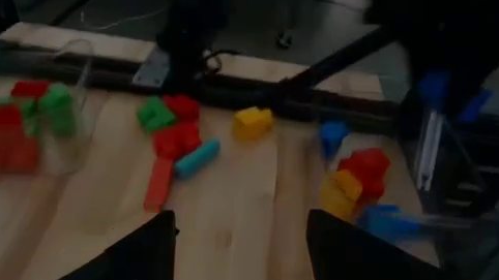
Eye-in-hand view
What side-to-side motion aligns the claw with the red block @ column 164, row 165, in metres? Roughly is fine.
Left: 0.08 m
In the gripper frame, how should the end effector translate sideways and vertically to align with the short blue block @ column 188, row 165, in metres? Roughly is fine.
Left: 0.05 m / down: 0.09 m
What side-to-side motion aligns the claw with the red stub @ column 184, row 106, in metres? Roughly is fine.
Left: 0.06 m
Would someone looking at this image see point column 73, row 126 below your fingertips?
No
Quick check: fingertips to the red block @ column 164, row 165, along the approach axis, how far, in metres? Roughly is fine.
0.32 m
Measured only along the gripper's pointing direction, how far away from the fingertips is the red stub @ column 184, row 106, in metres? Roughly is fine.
0.41 m
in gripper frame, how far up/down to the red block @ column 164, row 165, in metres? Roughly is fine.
Down: 0.09 m
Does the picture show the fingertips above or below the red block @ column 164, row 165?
Below
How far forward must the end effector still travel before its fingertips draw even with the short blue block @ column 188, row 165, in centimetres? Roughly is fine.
31 cm
